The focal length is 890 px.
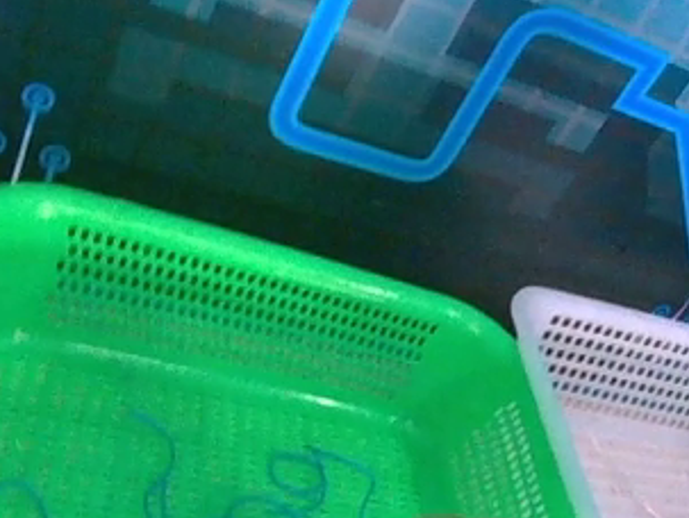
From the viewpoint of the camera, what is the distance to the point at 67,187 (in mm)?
527

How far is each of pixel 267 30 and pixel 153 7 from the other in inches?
2.53

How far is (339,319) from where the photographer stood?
59.4 centimetres

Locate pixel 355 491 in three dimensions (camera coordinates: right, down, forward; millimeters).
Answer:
(8, 149, 574)

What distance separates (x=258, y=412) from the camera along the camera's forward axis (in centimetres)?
58.8

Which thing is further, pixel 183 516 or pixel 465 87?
pixel 465 87

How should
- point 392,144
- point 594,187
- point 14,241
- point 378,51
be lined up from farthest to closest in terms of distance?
1. point 594,187
2. point 392,144
3. point 378,51
4. point 14,241

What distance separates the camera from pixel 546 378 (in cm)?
57.8

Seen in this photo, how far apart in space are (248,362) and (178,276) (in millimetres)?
81

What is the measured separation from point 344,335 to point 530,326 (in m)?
0.13

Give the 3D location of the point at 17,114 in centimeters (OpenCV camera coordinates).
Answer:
(-19.1, -8.5, 54.2)

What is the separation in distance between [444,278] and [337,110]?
6.97 inches

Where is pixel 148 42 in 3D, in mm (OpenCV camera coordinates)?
(-111, -125, 521)

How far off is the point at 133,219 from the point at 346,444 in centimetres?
20.4

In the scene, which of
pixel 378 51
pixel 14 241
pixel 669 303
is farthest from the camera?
pixel 669 303

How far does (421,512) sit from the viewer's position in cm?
58.4

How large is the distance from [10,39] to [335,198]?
0.22 metres

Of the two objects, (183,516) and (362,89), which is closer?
(183,516)

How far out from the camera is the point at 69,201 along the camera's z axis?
1.707ft

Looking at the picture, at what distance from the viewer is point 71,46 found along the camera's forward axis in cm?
51.7

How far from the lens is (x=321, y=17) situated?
52.4cm

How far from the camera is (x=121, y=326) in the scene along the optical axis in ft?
1.87

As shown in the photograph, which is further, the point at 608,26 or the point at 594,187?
the point at 594,187
